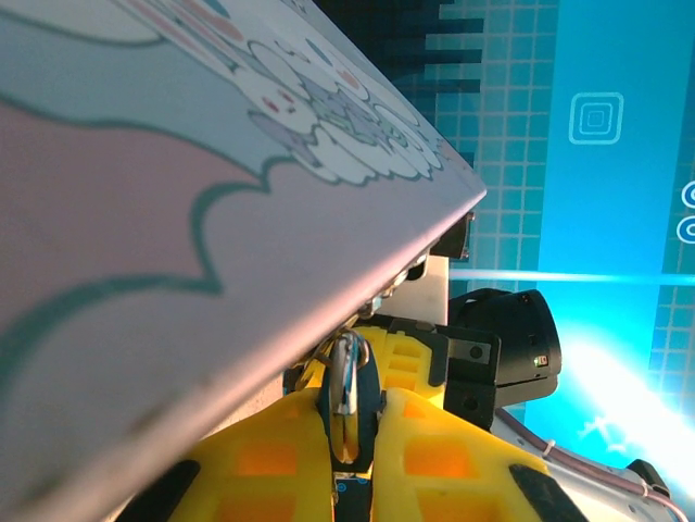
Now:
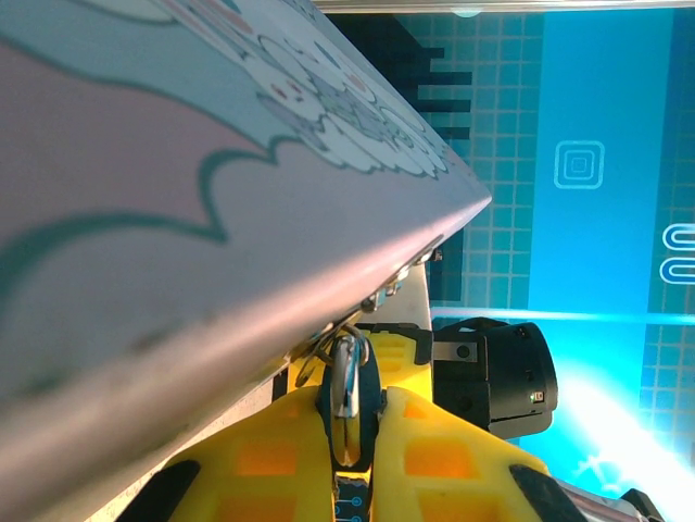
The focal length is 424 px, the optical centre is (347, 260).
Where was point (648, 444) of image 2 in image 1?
[656, 405]
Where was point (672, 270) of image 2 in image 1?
[690, 229]
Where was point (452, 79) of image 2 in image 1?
[462, 27]
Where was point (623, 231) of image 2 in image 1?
[640, 188]
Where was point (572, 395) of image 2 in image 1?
[577, 360]
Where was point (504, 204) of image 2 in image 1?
[515, 162]
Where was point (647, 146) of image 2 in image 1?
[671, 97]
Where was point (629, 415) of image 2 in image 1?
[638, 377]
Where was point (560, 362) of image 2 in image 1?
[570, 324]
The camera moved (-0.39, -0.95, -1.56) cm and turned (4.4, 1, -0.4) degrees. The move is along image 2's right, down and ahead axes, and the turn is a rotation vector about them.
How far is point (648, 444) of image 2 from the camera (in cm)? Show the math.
Match in image 1: (656, 405)
Lens distortion: small
Without the rotation = (656, 405) rotated by (-4.4, -1, 0.4) degrees = (653, 443)
Shift in x = 653 − 648 = 5 px, too small to triangulate
Depth ≈ 69.4 cm
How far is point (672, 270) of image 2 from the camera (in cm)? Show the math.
Match in image 1: (690, 229)
Lens distortion: small
Without the rotation = (690, 229) rotated by (-4.4, -1, 0.4) degrees = (677, 264)
Shift in y = 264 − 270 = -6 px, too small to triangulate
Depth ≈ 66.9 cm
